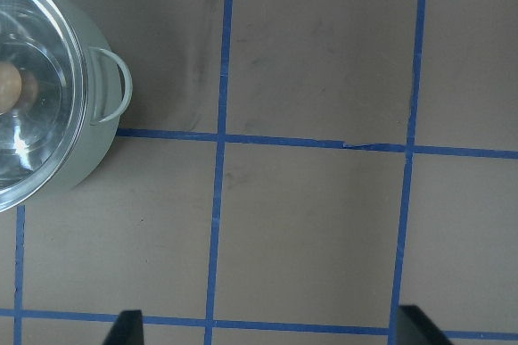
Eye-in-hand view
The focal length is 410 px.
how far sideways is the lid located at column 17, row 72 from the tool tip
Report lengths in centimetres. Just the number. Count left as positive. 24.6
how far is the lid located at column 17, row 72 off the gripper line vertically in the hand cam
Report lengths in centimetres. Just the number. Use signs: + is down. -13.0
How much does the wrist need to advance for the fingertips to be even with the lid located at column 17, row 72? Report lengths in centimetres. Just the number. 29.6
